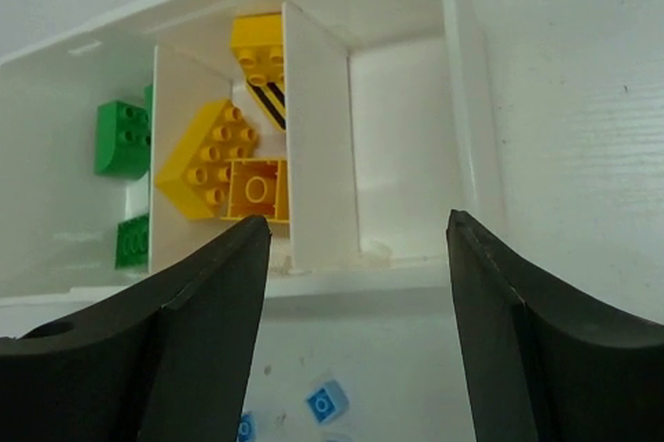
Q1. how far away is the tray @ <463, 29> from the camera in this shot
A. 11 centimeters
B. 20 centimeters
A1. B. 20 centimeters

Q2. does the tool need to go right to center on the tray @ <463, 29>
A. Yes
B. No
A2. A. Yes

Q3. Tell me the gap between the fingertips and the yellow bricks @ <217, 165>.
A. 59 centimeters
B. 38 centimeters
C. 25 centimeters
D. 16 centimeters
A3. D. 16 centimeters

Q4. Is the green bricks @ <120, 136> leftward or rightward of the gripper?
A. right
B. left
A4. B. left

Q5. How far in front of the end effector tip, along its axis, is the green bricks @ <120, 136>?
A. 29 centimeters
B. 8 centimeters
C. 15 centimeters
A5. C. 15 centimeters

